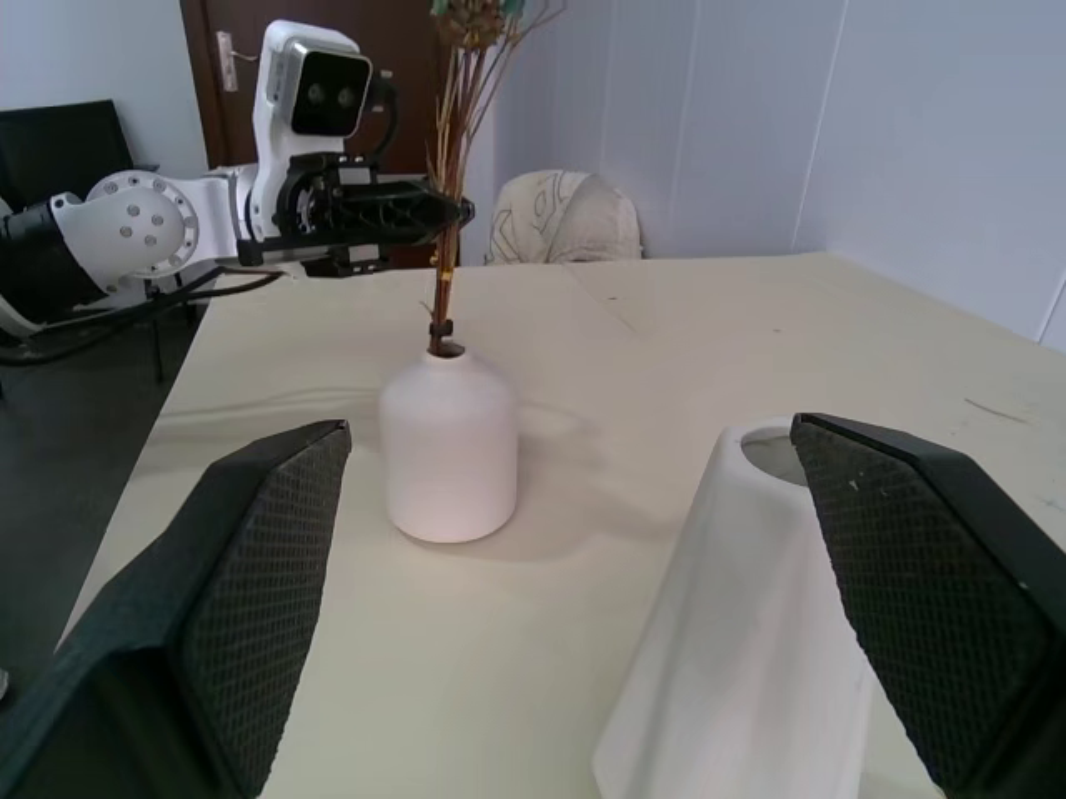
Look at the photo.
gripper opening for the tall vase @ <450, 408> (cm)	7.2
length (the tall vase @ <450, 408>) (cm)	10.1
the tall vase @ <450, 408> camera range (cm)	33.2
